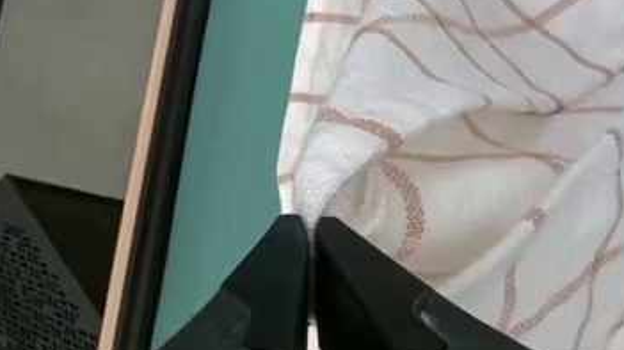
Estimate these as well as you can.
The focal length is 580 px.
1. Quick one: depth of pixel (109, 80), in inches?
Roughly 64.7 inches
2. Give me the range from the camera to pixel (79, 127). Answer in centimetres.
Roughly 165.7 centimetres
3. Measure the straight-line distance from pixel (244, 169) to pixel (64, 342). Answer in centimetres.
Roughly 41.6 centimetres
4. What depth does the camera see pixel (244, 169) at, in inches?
Roughly 15.8 inches
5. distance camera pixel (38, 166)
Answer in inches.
Roughly 66.6 inches
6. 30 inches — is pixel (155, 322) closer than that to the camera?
Yes
